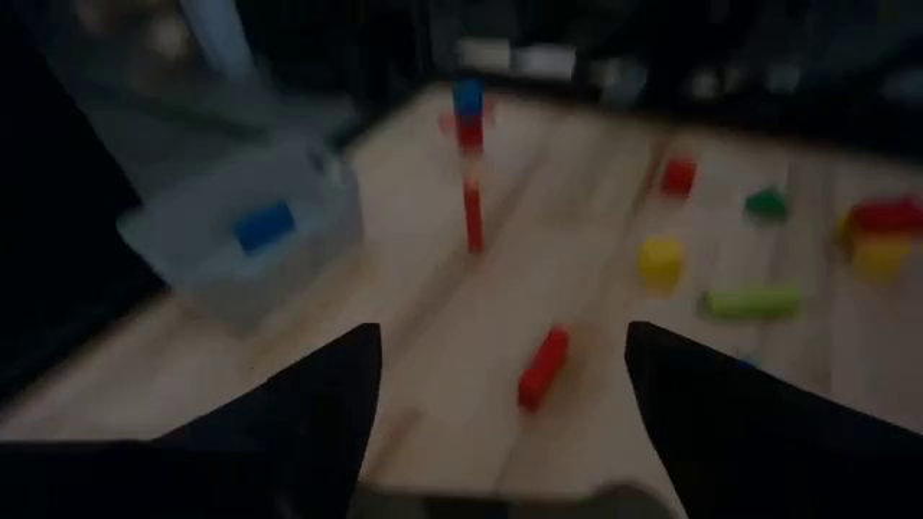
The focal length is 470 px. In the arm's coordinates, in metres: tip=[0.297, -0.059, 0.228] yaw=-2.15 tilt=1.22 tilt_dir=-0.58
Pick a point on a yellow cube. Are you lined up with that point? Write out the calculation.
Yellow cube: pixel (661, 250)
Going straight down, the gripper lands: below the picture
Gap right in the picture ≈ 0.161 m
Gap up in the picture ≈ 0.255 m
Picture right, in the arm's axes = (cos(yaw), sin(yaw)) = (cos(-2.15), sin(-2.15)) = (-0.547, -0.837)
Picture up, in the arm's axes = (-sin(yaw), cos(yaw)) = (0.837, -0.547)
Move = gap right × picture right + gap up × picture up = 0.161 × (-0.547, -0.837) + 0.255 × (0.837, -0.547) = (0.125, -0.274) m
New position = tip + move = (0.297, -0.059) + (0.125, -0.274) = (0.422, -0.333) m
Length of the move = √(0.125² + (-0.274)²) = 0.301 m
Lined up (within 0.02 m)? 0.301 ≥ 0.02, so no
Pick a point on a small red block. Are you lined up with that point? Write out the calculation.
Small red block: pixel (537, 379)
Going straight down, the gripper lands: below the picture
Gap right in the picture ≈ 0.038 m
Gap up in the picture ≈ 0.134 m
Picture right, in the arm's axes = (cos(yaw), sin(yaw)) = (cos(-2.15), sin(-2.15)) = (-0.547, -0.837)
Picture up, in the arm's axes = (-sin(yaw), cos(yaw)) = (0.837, -0.547)
Move = gap right × picture right + gap up × picture up = 0.038 × (-0.547, -0.837) + 0.134 × (0.837, -0.547) = (0.091, -0.105) m
New position = tip + move = (0.297, -0.059) + (0.091, -0.105) = (0.388, -0.164) m
Length of the move = √(0.091² + (-0.105)²) = 0.139 m
Lined up (within 0.02 m)? 0.139 ≥ 0.02, so no
